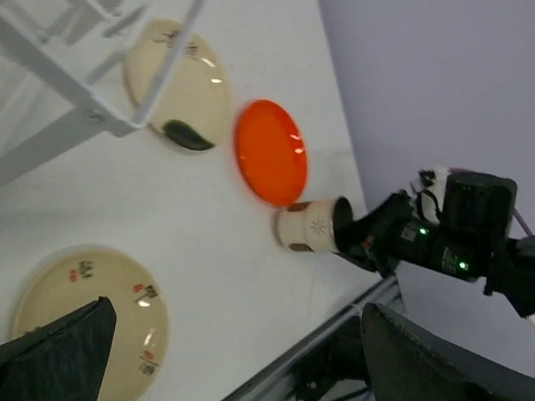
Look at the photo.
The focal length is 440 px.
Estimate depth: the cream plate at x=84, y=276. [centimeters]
40.5 centimetres
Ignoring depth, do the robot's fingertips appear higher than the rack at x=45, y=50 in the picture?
no
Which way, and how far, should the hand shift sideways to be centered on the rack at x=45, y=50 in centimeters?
left: 6.8 centimetres
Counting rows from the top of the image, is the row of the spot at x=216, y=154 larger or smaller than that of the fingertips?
smaller
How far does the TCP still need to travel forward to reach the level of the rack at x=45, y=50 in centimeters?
7.1 centimetres
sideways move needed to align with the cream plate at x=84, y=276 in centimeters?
left: 15.3 centimetres
